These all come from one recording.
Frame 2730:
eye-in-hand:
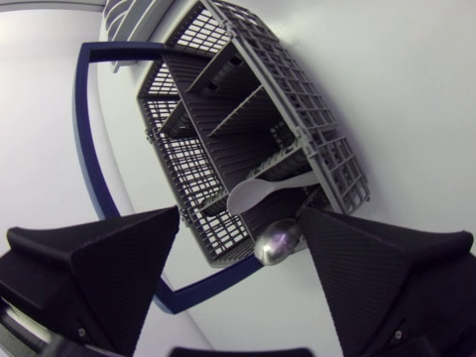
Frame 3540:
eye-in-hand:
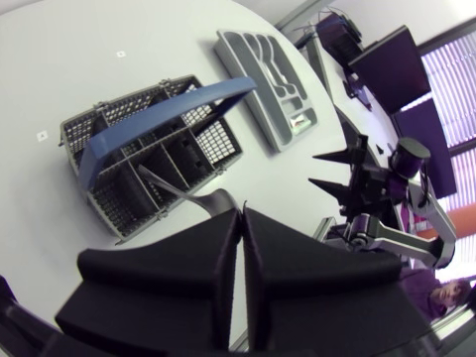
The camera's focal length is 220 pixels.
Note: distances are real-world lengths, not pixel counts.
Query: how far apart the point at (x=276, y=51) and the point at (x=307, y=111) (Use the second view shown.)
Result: 23.8cm
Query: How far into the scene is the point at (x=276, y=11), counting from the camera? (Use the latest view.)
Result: 102.9cm
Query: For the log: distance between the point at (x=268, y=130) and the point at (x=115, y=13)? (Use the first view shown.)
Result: 56.5cm
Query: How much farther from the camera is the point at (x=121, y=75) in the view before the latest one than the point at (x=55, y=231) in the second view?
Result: 27.4cm
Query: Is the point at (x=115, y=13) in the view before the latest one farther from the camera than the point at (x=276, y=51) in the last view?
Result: nope
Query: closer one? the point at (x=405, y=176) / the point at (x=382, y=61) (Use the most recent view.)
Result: the point at (x=405, y=176)
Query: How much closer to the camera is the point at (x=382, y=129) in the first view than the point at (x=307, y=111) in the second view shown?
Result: 52.4cm
